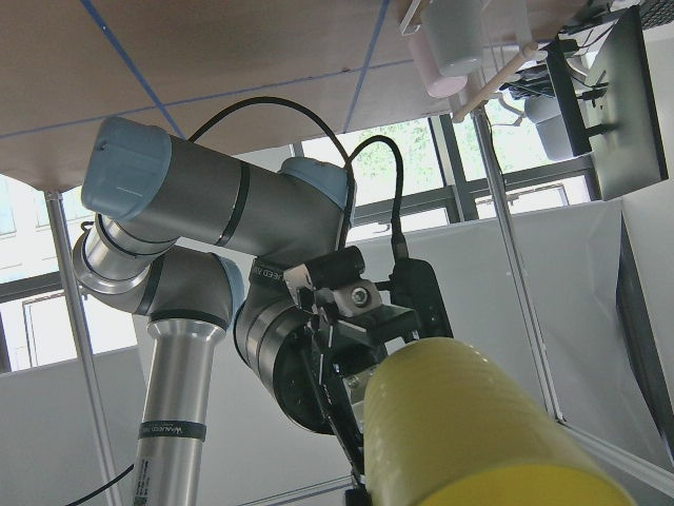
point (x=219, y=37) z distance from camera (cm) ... 72.6
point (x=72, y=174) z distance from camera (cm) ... 117.1
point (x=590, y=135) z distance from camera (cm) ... 114.3
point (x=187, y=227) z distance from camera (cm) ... 39.3
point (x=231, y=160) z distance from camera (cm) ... 40.2
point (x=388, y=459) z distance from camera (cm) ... 13.1
